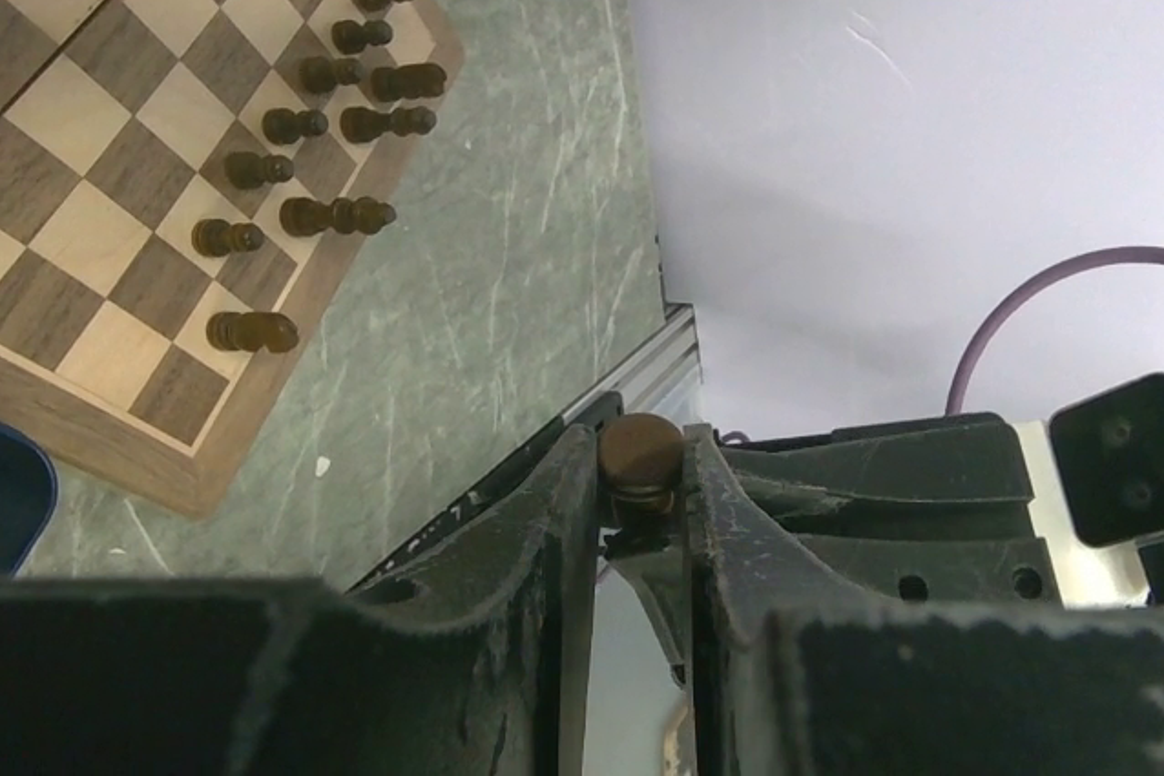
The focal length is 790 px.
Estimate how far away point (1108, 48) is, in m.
0.618
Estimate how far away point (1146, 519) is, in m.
0.210
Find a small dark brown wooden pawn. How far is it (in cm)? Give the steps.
Position in the image: (353, 35)
Edge pixels: (332, 37), (391, 37)
Apparent size = 391 - 332 = 59 px
True size ≈ 2.9 cm
Distance = focal length * true size / apparent size = 790 * 2.9 / 59 = 38.8 cm
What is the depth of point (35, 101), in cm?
25.8
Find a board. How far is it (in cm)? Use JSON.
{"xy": [62, 287], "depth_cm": 26.7}
